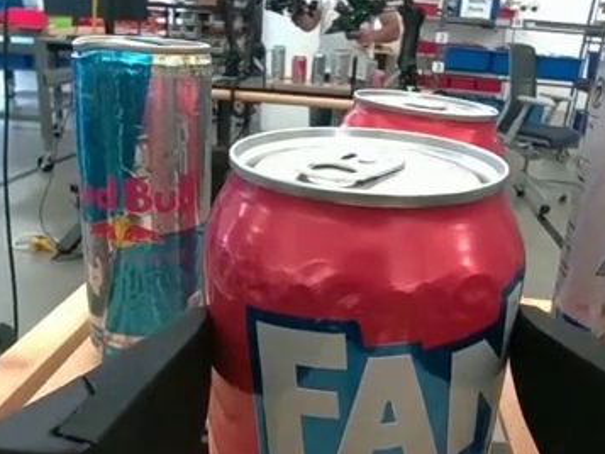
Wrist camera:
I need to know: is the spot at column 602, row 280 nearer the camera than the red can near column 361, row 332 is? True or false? false
